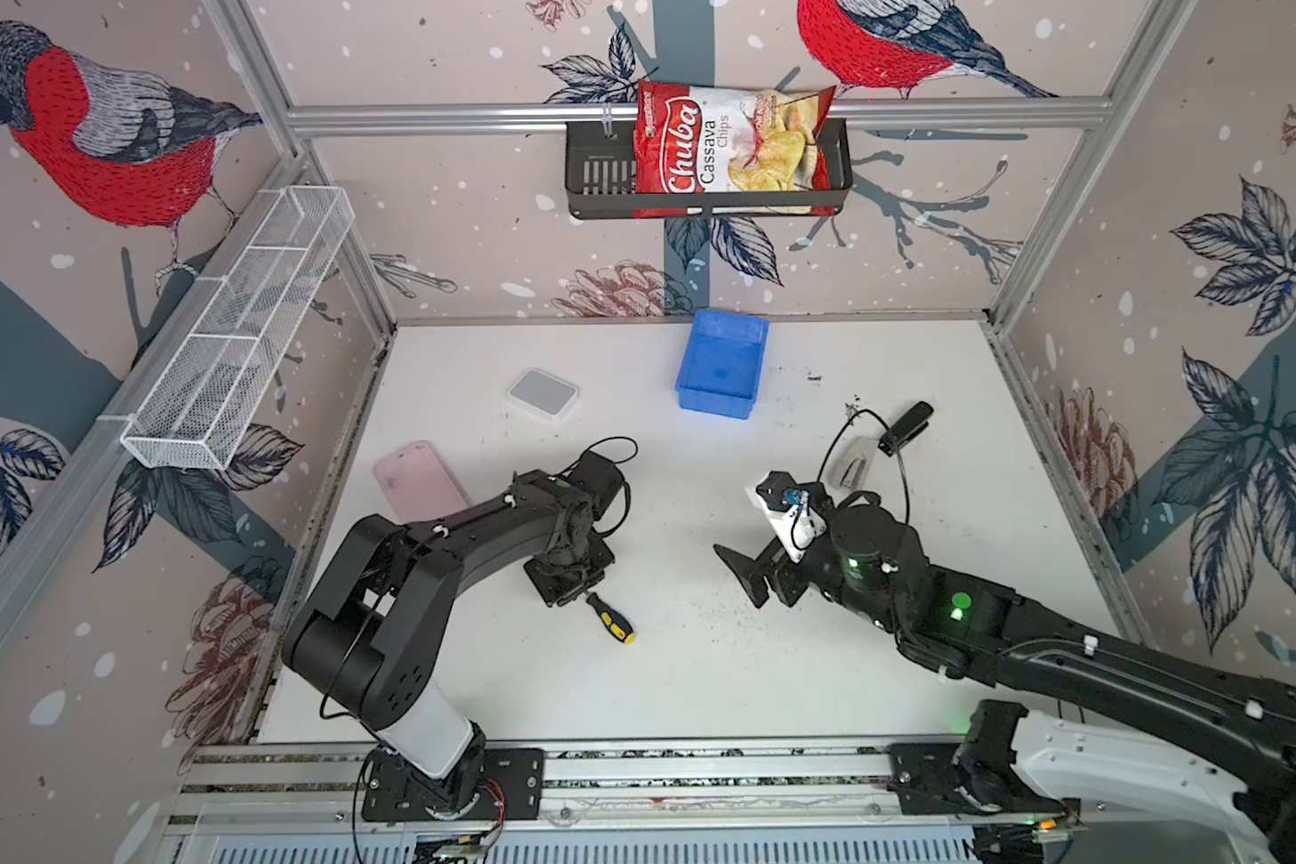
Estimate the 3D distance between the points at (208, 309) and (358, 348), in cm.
48.2
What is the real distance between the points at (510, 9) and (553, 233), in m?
0.358
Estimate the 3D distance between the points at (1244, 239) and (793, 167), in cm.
52.2
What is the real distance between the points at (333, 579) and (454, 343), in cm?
78.9
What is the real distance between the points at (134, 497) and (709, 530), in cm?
70.0
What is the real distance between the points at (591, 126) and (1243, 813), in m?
0.962
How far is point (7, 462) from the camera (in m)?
0.567
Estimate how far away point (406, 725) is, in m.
0.539
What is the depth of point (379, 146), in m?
1.004
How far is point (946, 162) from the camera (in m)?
1.036
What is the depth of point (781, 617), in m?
0.878
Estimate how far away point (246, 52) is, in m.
0.854
